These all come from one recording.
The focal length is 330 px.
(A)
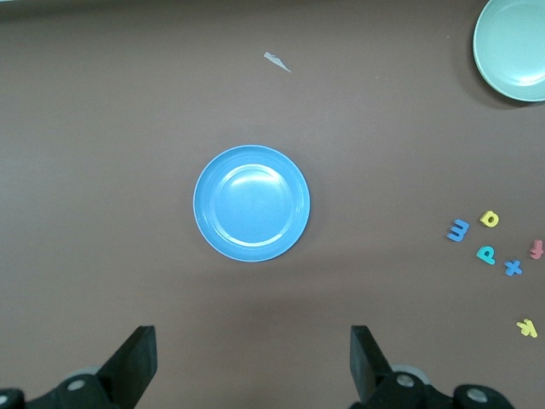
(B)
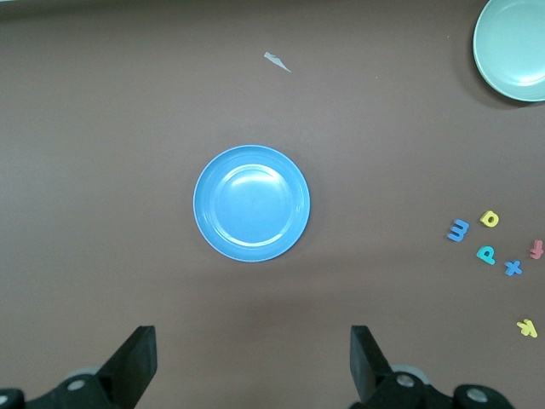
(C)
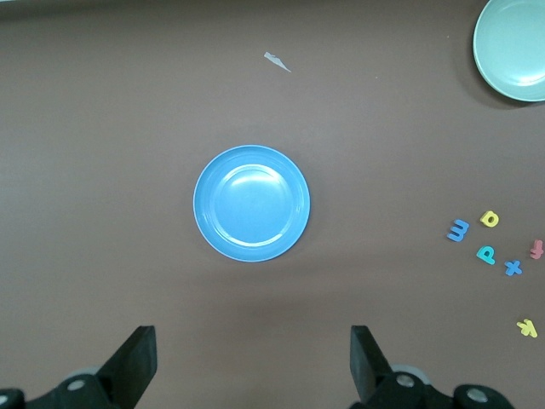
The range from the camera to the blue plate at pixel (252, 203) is 575 mm.
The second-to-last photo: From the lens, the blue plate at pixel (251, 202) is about 575 mm away.
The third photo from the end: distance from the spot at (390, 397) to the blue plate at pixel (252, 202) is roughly 488 mm
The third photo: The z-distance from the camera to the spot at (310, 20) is 565 mm.
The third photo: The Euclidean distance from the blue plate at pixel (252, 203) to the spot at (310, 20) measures 331 mm.
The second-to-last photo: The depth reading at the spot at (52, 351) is 608 mm.
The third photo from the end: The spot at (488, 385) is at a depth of 591 mm.
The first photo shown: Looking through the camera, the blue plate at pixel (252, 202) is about 575 mm away.
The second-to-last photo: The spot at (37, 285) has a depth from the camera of 602 mm.
